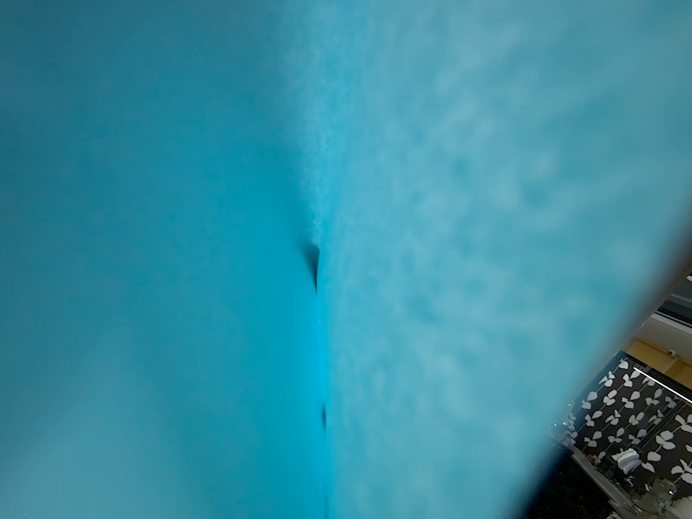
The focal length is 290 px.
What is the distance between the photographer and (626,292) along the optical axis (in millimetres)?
35

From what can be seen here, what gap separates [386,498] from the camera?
0.199ft

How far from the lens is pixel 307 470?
0.224 ft

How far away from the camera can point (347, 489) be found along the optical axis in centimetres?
6.4

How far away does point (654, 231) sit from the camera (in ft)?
0.113

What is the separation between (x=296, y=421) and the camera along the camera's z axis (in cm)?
8.7

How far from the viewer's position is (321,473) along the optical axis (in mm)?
78

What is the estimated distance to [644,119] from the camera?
3.4cm
